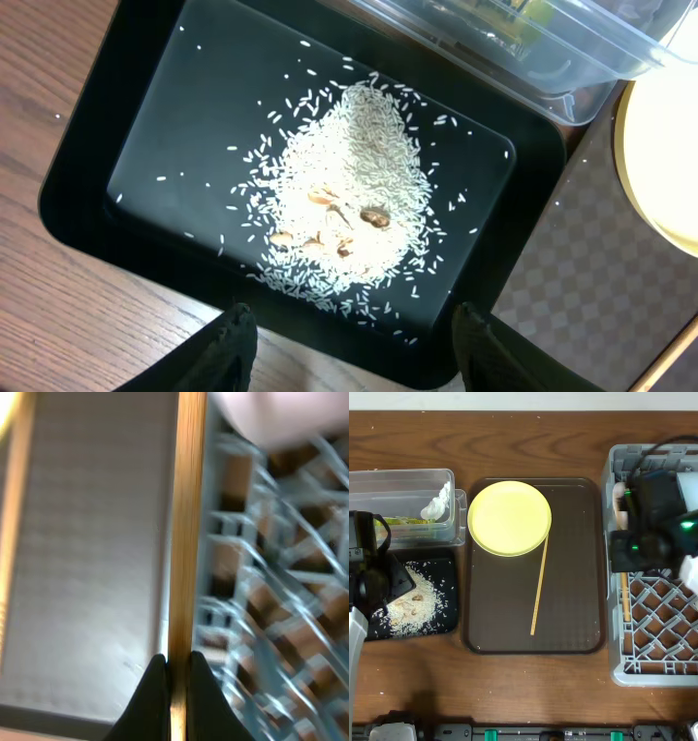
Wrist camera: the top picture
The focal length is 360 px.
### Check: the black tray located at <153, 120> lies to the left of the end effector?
Yes

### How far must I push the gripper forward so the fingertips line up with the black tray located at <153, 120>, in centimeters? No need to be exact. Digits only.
16

